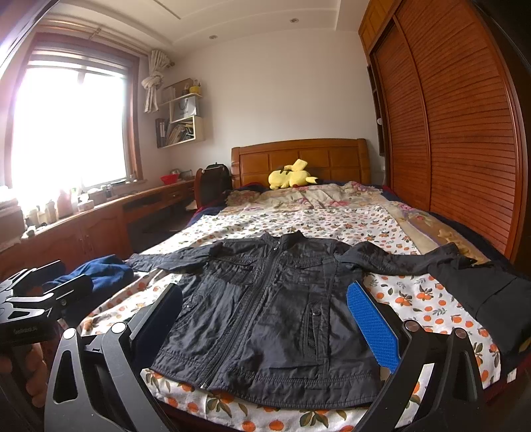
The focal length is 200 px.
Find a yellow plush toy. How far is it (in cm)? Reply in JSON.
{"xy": [294, 174], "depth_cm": 188.1}
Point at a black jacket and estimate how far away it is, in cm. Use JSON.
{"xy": [266, 329], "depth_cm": 35.4}
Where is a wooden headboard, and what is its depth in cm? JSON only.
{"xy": [340, 159], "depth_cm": 192.3}
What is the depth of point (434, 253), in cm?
45.3
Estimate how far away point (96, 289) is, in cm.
44.1
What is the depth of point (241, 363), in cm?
27.2
